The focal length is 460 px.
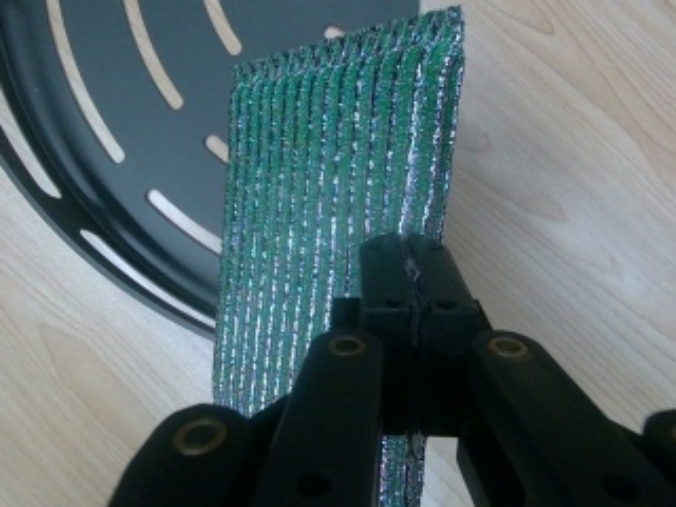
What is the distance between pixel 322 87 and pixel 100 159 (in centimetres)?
15.9

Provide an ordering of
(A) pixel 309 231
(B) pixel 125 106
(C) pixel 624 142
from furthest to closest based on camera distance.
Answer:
1. (B) pixel 125 106
2. (C) pixel 624 142
3. (A) pixel 309 231

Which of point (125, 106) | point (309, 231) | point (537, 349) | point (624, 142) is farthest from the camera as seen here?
point (125, 106)

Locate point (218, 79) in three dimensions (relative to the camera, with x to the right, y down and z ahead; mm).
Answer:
(-59, -87, 230)

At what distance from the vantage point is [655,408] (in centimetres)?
21.1

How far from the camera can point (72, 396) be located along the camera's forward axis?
0.775 feet

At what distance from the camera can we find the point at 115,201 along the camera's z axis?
0.23 metres

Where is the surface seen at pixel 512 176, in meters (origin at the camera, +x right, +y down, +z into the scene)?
(0.084, -0.037, 0.217)

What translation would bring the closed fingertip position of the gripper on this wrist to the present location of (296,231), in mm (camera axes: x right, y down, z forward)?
(-25, -15, 25)

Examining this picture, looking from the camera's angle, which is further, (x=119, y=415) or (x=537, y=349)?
(x=119, y=415)

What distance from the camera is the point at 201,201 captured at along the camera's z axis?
0.753 ft

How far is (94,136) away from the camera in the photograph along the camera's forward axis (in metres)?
0.23

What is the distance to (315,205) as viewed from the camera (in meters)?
0.13

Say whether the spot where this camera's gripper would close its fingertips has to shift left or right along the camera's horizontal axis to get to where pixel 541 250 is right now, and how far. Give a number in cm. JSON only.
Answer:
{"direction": "right", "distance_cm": 8.5}

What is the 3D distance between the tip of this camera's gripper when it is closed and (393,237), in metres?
0.01

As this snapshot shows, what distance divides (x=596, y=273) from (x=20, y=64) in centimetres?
30.5

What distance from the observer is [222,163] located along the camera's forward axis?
0.23m

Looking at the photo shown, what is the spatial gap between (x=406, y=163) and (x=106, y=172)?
183 mm

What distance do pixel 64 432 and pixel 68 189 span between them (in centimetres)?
12.3

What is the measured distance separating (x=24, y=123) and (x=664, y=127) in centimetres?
31.1

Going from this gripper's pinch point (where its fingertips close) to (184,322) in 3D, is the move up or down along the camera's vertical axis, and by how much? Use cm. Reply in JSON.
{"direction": "down", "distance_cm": 2.0}

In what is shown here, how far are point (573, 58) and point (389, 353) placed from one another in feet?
0.66

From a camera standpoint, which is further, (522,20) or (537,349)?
(522,20)

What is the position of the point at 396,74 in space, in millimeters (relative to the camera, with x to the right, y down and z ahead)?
(14, -42, 108)

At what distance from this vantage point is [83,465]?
9.27 inches

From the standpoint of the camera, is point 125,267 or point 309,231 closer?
point 309,231

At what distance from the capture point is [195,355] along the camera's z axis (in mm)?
231
